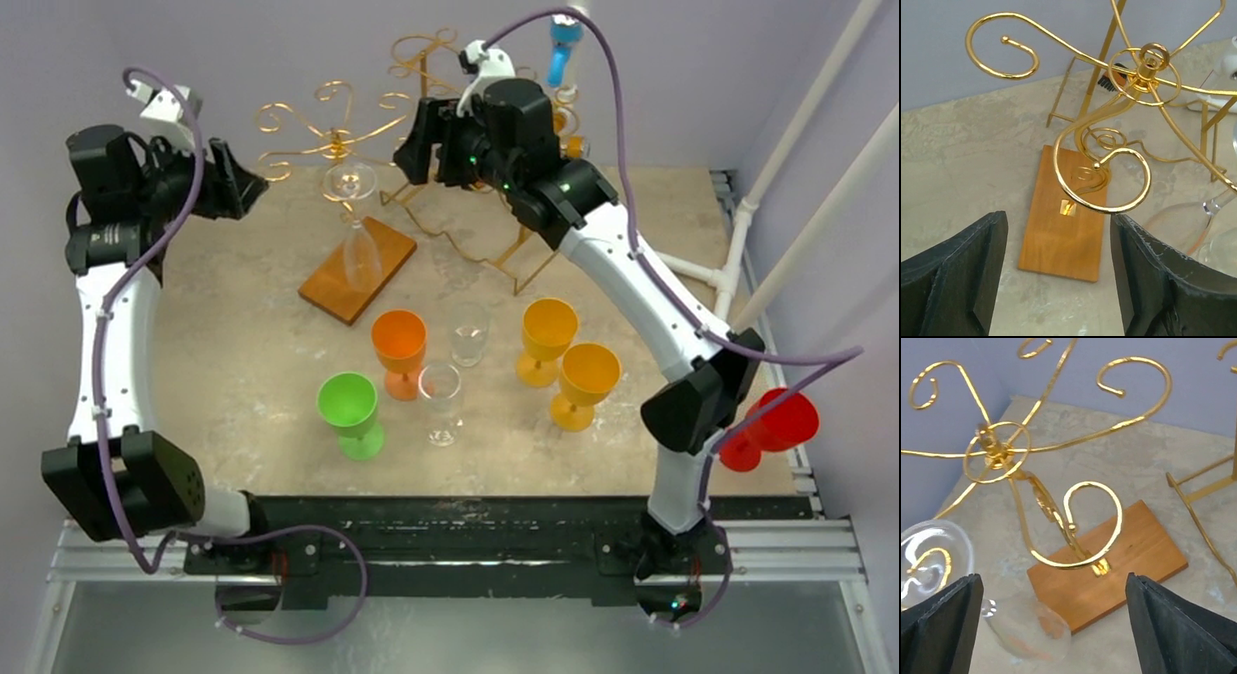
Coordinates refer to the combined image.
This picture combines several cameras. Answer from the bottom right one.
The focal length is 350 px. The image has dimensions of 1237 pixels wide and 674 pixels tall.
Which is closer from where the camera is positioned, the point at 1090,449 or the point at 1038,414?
the point at 1090,449

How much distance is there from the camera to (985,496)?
0.688 m

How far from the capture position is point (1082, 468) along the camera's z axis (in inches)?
24.99

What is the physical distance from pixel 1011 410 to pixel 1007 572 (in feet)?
1.226

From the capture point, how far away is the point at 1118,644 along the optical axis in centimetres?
47.9

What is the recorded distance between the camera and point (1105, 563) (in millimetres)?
509

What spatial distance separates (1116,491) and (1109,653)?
25.1cm

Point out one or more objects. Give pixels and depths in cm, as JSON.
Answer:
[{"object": "rack", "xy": [997, 451], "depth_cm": 26.0}]

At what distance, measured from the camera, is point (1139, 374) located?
0.551m

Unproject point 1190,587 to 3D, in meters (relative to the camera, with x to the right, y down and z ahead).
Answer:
(0.164, 0.110, 0.479)

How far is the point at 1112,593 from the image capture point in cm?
49.3

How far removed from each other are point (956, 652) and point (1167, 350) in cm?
48.8

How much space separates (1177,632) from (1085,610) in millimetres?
424

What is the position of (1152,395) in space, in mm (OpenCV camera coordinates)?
(135, -180, 577)

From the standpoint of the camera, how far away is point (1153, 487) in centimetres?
56.7

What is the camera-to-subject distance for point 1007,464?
0.880 ft

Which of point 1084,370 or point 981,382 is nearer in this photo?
point 1084,370

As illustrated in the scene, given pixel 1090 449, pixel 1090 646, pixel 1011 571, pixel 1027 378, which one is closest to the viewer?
pixel 1090 646
